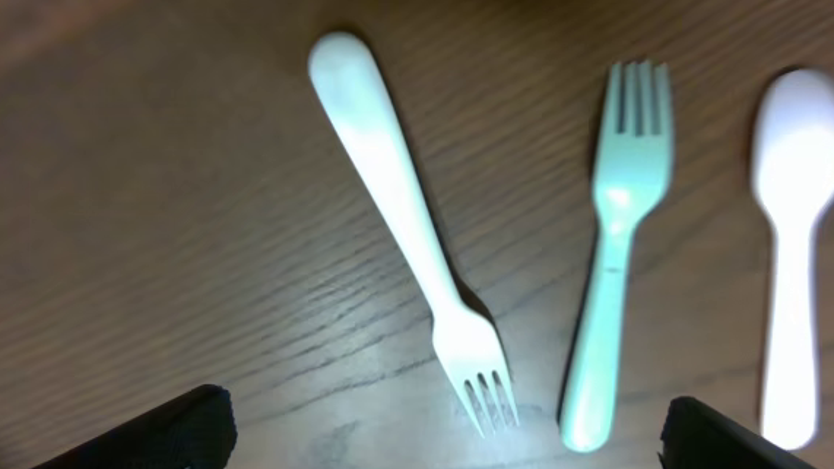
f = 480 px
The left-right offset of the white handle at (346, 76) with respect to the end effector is 3.3 cm to the left.
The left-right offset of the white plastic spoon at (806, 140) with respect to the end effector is 12.5 cm to the right.
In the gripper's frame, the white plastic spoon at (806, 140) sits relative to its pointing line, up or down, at 4.0 cm up.
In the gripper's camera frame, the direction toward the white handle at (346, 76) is up.
